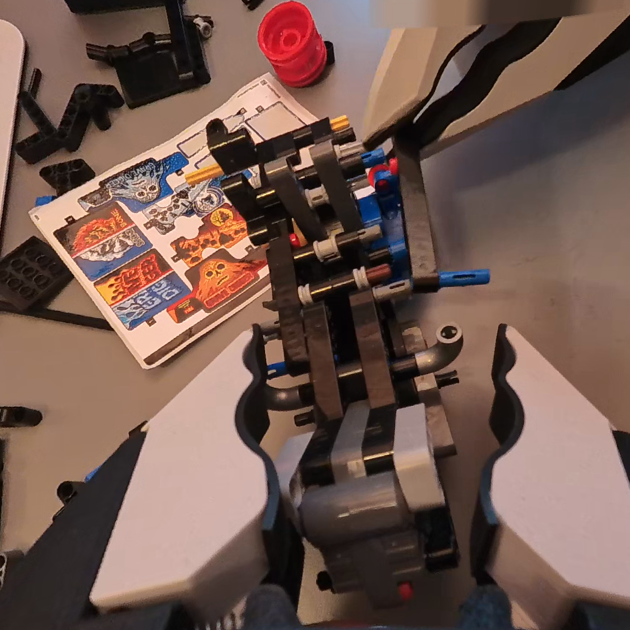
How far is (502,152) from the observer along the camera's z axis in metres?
0.216

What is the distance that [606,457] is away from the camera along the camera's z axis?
7.0cm

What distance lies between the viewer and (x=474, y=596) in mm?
51

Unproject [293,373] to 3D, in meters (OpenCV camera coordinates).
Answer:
(-0.005, 0.021, 0.139)

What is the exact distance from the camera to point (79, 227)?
9.06 inches

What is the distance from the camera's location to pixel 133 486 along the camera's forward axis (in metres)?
0.079

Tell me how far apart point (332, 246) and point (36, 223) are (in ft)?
0.516

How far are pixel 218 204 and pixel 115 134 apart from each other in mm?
78

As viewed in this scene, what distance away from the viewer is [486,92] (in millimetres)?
152

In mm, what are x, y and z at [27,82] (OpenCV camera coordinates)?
(-158, -128, 293)

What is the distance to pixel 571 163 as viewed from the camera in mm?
205

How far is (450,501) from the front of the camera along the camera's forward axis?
151 mm

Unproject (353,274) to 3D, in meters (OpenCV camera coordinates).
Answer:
(0.015, -0.012, 0.142)

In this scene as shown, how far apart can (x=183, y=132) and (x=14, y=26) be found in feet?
0.452

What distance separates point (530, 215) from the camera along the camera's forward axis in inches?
7.78
